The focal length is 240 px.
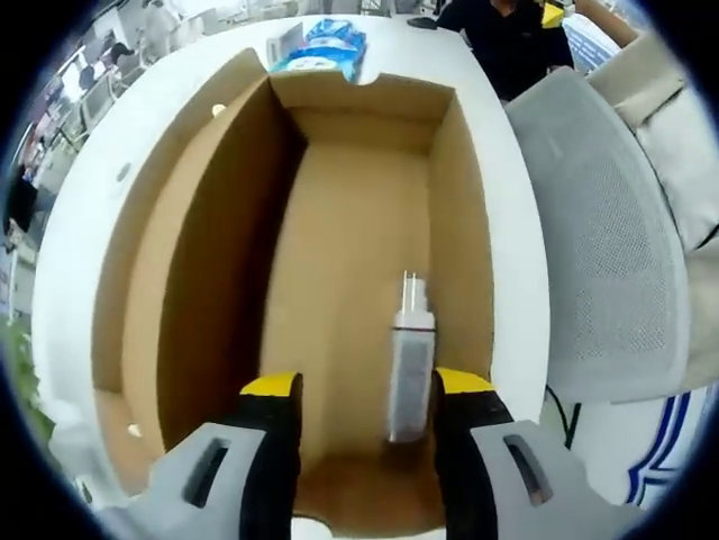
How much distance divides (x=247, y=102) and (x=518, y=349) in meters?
0.30

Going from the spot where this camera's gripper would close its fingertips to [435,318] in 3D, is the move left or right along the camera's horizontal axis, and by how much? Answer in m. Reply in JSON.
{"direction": "right", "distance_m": 0.050}

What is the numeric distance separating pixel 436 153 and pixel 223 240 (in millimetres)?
187

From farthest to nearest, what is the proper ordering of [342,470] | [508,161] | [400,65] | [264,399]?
[400,65] → [508,161] → [342,470] → [264,399]

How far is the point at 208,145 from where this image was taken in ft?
0.39

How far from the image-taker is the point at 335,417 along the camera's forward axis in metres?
0.15

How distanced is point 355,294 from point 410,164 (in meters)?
0.14

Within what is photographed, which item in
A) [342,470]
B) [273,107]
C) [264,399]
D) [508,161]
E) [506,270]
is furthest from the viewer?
[508,161]

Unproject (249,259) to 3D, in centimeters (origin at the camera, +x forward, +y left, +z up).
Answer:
(16.7, 9.1, 0.7)

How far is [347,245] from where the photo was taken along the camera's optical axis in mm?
188

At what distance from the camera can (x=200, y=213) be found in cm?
10.6

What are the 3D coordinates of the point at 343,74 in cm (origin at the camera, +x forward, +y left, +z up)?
(13.7, 1.9, 14.8)

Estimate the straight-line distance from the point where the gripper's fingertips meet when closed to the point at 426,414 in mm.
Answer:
61

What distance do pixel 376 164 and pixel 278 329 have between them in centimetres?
17.0

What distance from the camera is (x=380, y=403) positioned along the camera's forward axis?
154mm

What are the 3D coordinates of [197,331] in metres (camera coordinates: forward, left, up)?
(0.107, 0.099, -0.037)

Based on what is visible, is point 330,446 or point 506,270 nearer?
point 330,446

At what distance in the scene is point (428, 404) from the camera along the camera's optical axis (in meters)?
0.13

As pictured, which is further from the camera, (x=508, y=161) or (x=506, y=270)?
(x=508, y=161)

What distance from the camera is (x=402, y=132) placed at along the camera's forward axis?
0.637 ft

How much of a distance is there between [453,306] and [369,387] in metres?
0.09

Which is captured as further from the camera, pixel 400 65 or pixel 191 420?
pixel 400 65

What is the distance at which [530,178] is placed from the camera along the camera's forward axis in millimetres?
267

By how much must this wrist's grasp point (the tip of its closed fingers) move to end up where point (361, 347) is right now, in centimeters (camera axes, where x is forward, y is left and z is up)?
(4.2, 0.3, -0.7)

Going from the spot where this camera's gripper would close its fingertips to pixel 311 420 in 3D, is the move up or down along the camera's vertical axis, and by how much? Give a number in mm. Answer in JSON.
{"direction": "down", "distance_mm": 63}

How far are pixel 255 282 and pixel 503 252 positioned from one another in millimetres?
222

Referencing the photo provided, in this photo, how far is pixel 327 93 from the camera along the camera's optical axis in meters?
0.15
